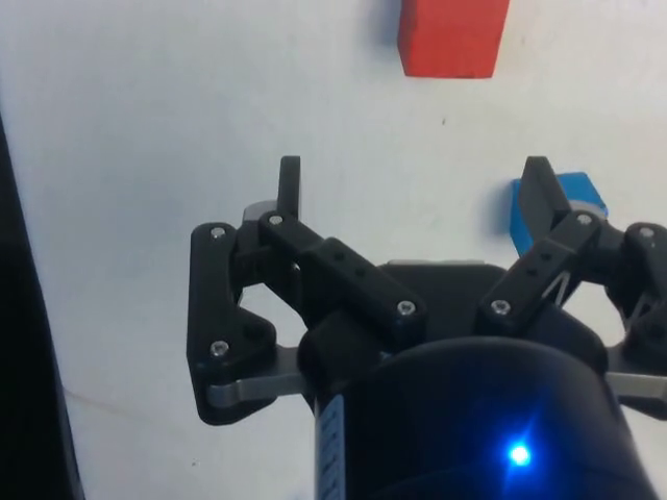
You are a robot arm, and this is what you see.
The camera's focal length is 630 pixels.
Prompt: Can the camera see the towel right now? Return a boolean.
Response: false

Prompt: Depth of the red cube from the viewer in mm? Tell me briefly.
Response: From the viewpoint of this photo, the red cube is 340 millimeters away.

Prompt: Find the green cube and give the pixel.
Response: There isn't a green cube in this view.

